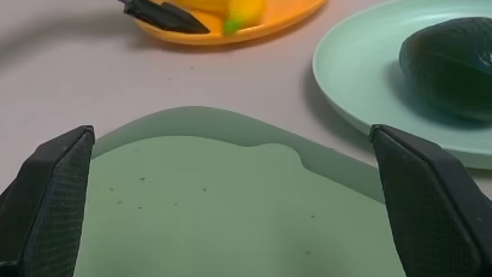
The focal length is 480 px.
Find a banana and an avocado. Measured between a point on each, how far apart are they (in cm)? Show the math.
Banana: pixel (238, 0), depth ~ 41.2 cm
Avocado: pixel (476, 69), depth ~ 23.9 cm
Offset in the image plane ~ 12.9 cm
Depth offset = 41.2 - 23.9 = 17.3 cm
Straight-line distance = sqrt(offset in the image plane**2 + depth offset**2) = sqrt(12.9**2 + 17.3**2) = 21.6 cm
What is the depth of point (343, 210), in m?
0.229
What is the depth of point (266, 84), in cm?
34.3
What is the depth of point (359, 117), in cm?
26.0
